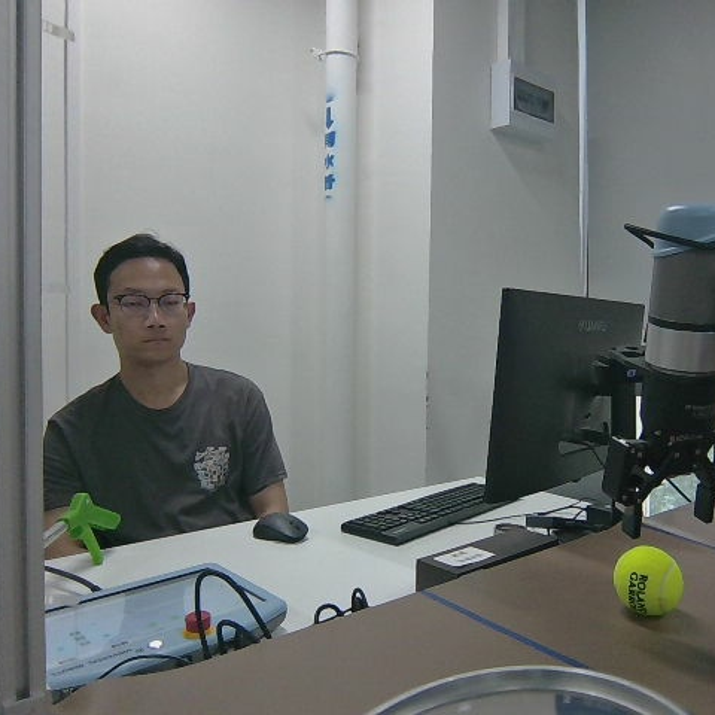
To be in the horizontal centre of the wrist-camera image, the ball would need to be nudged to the left.
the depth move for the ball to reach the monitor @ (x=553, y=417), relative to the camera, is farther
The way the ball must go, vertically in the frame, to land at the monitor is up.
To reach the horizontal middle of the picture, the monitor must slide left.
